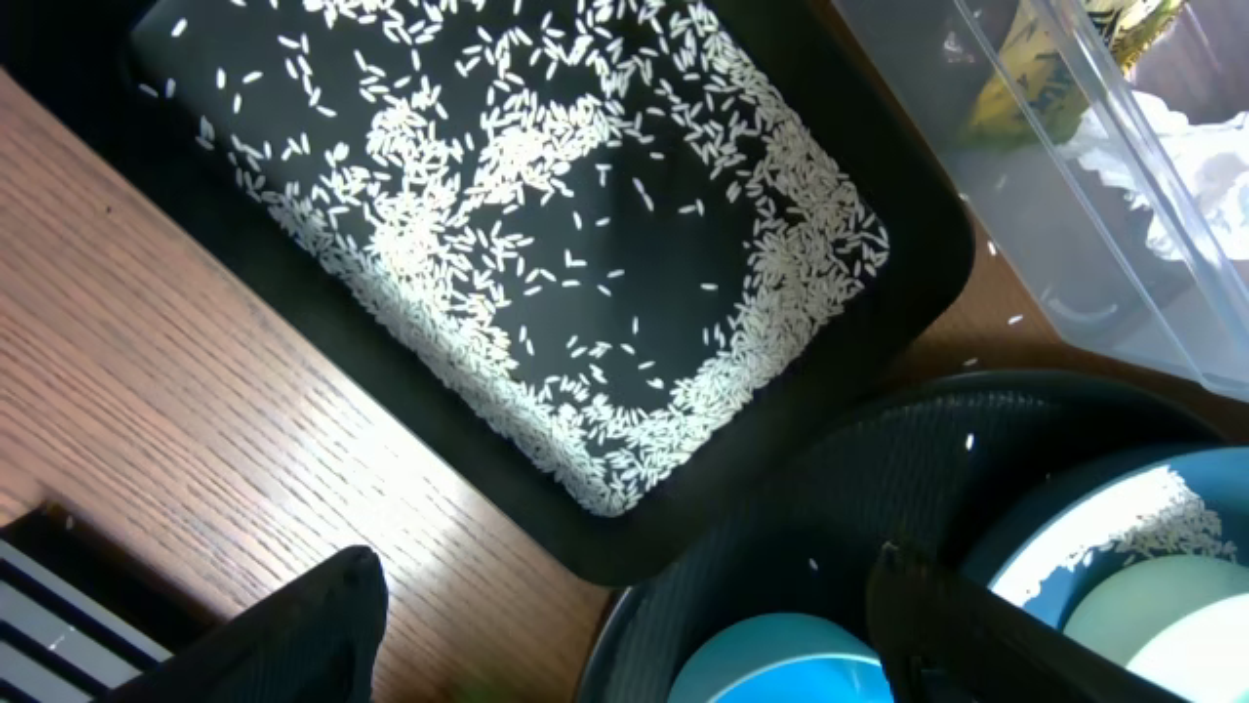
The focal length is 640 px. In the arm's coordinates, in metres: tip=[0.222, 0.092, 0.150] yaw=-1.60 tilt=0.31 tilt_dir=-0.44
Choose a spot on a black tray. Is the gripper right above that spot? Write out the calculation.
Black tray: pixel (63, 55)
Going straight down, the gripper lands at: (577, 368)
Offset right in the image ≈ -0.158 m
Offset up in the image ≈ 0.103 m
Image right, in the arm's axes = (cos(yaw), sin(yaw)) = (cos(-1.60), sin(-1.60)) = (-0.029, -1.000)
Image up, in the arm's axes = (-sin(yaw), cos(yaw)) = (1.000, -0.029)
Move = offset right × image right + offset up × image up = -0.158 × (-0.029, -1.000) + 0.103 × (1.000, -0.029) = (0.108, 0.155) m
Target = tip + move = (0.222, 0.092) + (0.108, 0.155) = (0.330, 0.247) m
Distance to move = √(0.108² + 0.155²) = 0.189 m
Lined up (within 0.02 m)? 0.189 ≥ 0.02, so no
